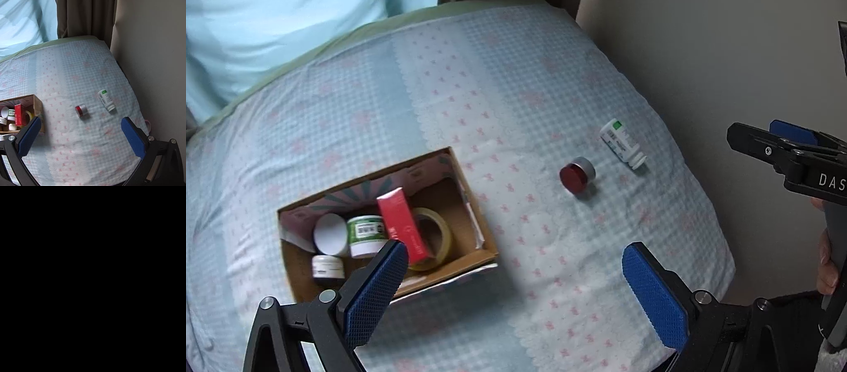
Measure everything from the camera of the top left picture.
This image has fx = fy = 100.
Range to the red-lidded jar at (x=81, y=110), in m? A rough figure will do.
Approx. 0.41 m.
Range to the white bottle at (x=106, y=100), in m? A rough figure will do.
Approx. 0.43 m.
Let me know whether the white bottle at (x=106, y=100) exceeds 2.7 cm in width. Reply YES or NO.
YES.
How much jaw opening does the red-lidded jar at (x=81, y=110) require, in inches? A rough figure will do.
Approx. 2 in.
